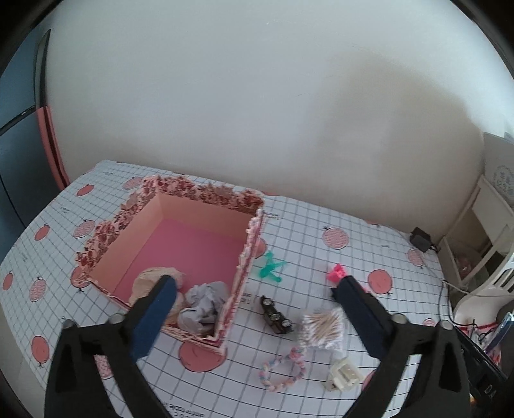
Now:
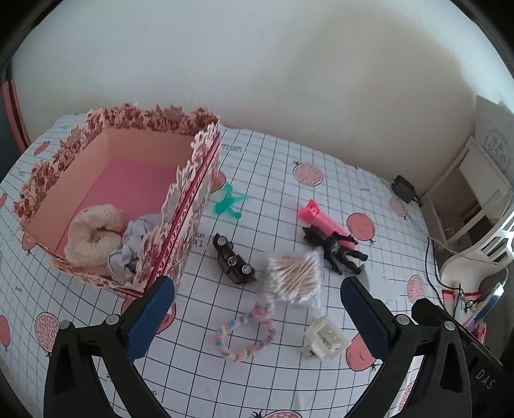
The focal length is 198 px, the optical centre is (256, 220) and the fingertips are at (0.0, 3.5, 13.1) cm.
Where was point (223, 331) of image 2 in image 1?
[265, 369]
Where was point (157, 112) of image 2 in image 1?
[209, 188]
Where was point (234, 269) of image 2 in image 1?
[276, 323]
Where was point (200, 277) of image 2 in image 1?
[248, 328]
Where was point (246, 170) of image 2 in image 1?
[283, 237]
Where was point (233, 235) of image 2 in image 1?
[274, 295]
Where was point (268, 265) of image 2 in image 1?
[302, 320]
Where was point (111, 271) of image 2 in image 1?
[182, 323]
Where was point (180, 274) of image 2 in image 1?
[232, 325]
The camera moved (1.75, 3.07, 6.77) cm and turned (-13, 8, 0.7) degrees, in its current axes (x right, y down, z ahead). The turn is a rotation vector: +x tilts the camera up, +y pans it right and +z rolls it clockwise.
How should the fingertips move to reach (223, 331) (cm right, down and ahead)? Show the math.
Match in image 1: (265, 369)
Lens distortion: too large to triangulate
Depth by eye ≈ 19.1 cm
Right of the camera ≈ -3.6 cm
Down from the camera ≈ 12.2 cm
Offset = (right, down, depth) − fingertips = (-3.6, 12.2, 19.1) − (0.0, 3.5, 13.1) = (-3.6, 8.7, 6.0) cm
Is that point where the fingertips would close? no
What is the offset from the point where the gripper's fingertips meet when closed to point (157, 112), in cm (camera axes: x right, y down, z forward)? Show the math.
Match in image 1: (209, 188)
Lens distortion: too large to triangulate
Depth by eye ≈ 22.8 cm
Right of the camera ≈ -14.3 cm
Down from the camera ≈ -15.6 cm
Offset = (right, down, depth) − fingertips = (-14.3, -15.6, 22.8) − (0.0, 3.5, 13.1) = (-14.3, -19.1, 9.7) cm
Is that point where the fingertips would close? no
